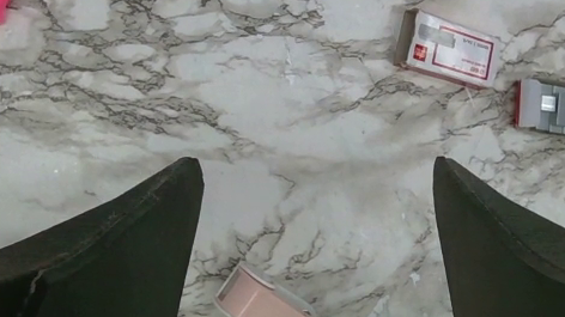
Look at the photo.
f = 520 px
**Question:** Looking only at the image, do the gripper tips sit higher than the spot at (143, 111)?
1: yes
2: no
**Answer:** 2: no

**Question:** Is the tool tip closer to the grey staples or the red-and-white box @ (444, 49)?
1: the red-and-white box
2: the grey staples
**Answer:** 1: the red-and-white box

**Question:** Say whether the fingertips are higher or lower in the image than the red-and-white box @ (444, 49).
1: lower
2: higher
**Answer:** 1: lower

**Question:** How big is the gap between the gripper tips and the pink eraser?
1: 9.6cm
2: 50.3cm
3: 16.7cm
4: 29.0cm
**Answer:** 3: 16.7cm

